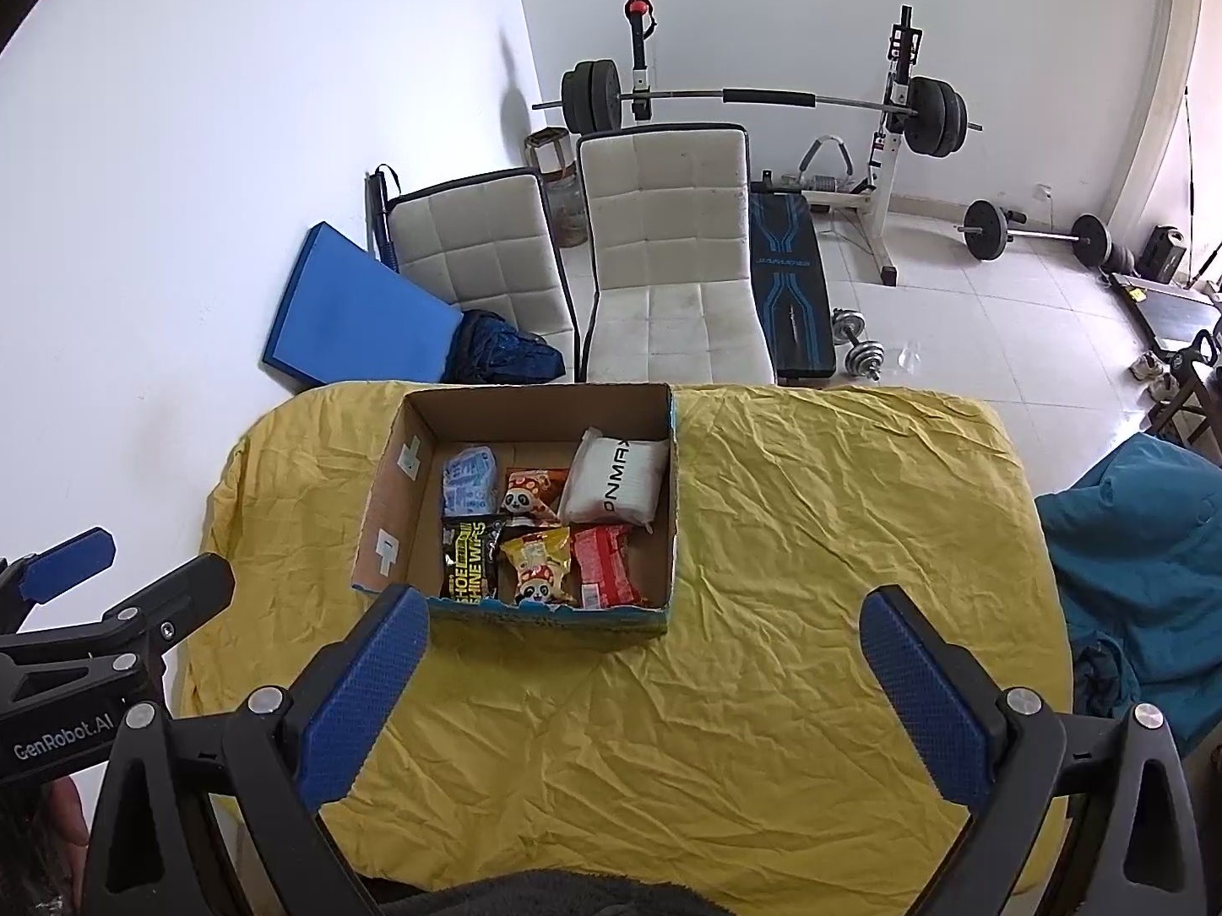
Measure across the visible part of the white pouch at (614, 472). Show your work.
Actual size ≈ 9.7 cm
Edges: (607, 523), (620, 440)
Size in pixels = √((620 − 607)² + (523 − 440)²) = 84 px
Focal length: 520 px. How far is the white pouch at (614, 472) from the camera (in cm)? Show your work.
Depth = focal length × actual size / size in pixels = 520 × 9.7 / 84 = 60.0 cm
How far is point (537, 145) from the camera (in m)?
1.852
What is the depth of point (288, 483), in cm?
67.3
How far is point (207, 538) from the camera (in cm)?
59.7
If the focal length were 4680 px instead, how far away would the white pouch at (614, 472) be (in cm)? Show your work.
Depth = focal length × actual size / size in pixels = 4680 × 9.7 / 84 = 540.4 cm
